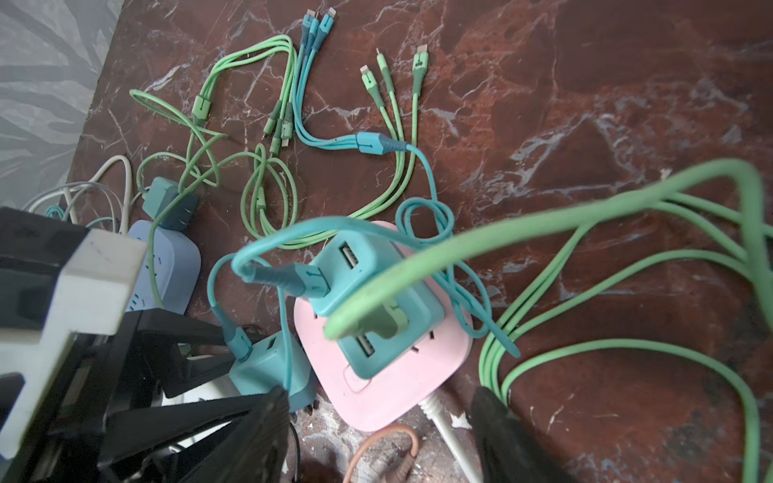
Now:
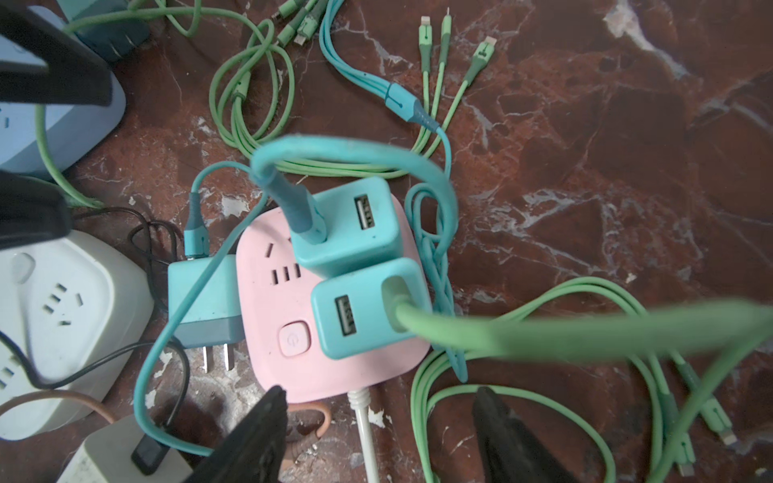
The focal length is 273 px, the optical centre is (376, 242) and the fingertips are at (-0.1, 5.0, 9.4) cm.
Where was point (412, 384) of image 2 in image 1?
[479, 377]
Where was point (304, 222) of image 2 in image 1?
[298, 288]
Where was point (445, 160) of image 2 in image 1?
[424, 167]
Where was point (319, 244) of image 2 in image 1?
[327, 295]
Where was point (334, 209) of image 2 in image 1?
[329, 263]
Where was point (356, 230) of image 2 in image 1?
[348, 271]
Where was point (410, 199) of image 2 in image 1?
[400, 218]
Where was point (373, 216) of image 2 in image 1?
[355, 255]
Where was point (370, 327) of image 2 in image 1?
[383, 342]
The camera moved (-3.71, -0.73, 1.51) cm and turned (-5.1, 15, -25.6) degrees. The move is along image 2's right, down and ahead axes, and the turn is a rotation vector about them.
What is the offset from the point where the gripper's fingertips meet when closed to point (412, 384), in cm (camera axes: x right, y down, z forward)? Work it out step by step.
Match in image 1: (479, 377)
Lens distortion: small
Without the rotation = (479, 377) rotated by (5.1, -15, 25.6) degrees = (346, 358)
Parallax in x = 346 - 412 = -66 px
Pixels from centre = 346 - 376 = -30 px
Depth = (focal length · move right - pixels from centre · move ahead) / parallax = (273 · (-3.71) - (-30) · 1.51) / (-66) = (-1012.83 - (-45.3)) / (-66) = -967.53 / (-66) = 14.7 cm
Right of the camera ≈ 2.0 cm
Down from the camera ≈ 7.1 cm
Offset = (right, down, depth) - fingertips = (2.0, 7.1, 14.7) - (-0.1, 5.0, 9.4) = (2.1, 2.1, 5.3) cm
Between the fingers? no
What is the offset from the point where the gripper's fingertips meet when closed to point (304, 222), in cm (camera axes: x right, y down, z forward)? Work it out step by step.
Match in image 1: (298, 288)
Lens distortion: small
Without the rotation = (298, 288) rotated by (5.1, -15, 25.6) degrees = (207, 208)
Parallax in x = 207 - 304 = -97 px
Pixels from centre = 207 - 376 = -169 px
Depth = (focal length · move right - pixels from centre · move ahead) / parallax = (273 · (-3.71) - (-169) · 1.51) / (-97) = (-1012.83 - (-255.19)) / (-97) = -757.64 / (-97) = 7.8 cm
Right of the camera = (x - centre x) · depth / focal length = (304 - 376) · 7.8 / 273 = -2.1 cm
Down from the camera = (y - centre y) · depth / focal length = (222 - 242) · 7.8 / 273 = -0.6 cm
Offset = (right, down, depth) - fingertips = (-2.1, -0.6, 7.8) - (-0.1, 5.0, 9.4) = (-2.0, -5.6, -1.6) cm
Between the fingers? no
